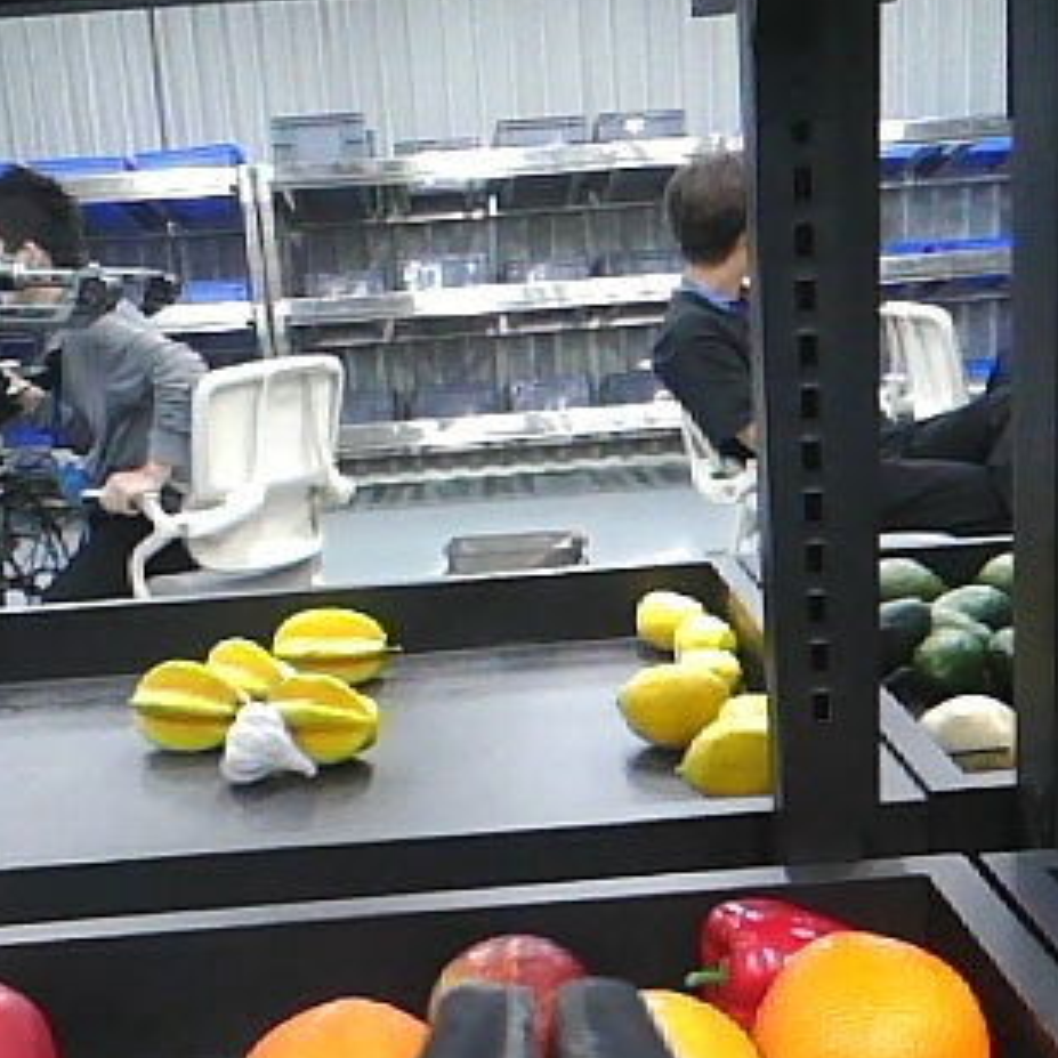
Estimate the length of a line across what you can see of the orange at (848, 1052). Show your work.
True size ~ 9.0 cm
Endpoints: (761, 1052), (987, 1052)
Apparent size = 987 - 761 = 226 px
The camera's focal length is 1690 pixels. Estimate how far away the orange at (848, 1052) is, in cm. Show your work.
Depth = focal length * true size / apparent size = 1690 * 9.0 / 226 = 67.3 cm
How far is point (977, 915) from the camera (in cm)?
77.6
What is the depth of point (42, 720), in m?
1.505
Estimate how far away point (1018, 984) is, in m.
0.706
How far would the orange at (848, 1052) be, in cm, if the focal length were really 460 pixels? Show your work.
Depth = focal length * true size / apparent size = 460 * 9.0 / 226 = 18.3 cm
